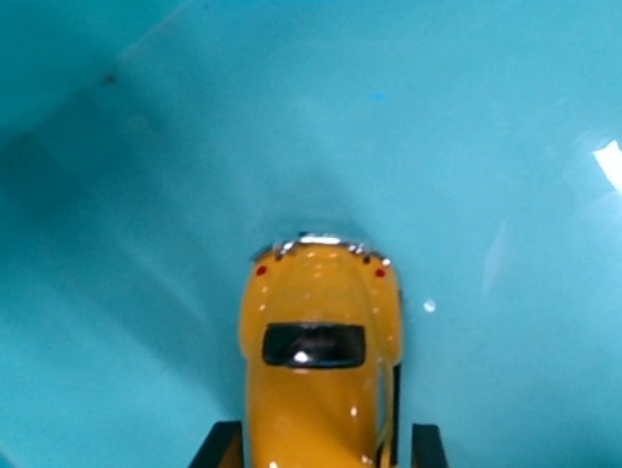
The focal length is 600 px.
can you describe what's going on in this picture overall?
a yellow toy beetle-style car sits on a smooth, glossy teal surface, with the dark tips of a gripper on either side of it. the rest of the surface is mostly empty, apart from some light reflections and a few small specks.

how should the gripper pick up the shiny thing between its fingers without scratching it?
close the fingers gently on both sides of the body and lift it straight up.

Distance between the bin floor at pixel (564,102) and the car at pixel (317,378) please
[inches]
3.9

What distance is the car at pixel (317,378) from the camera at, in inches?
5.8

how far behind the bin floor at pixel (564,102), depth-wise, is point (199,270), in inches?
1.0

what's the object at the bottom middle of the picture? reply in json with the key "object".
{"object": "toy car"}

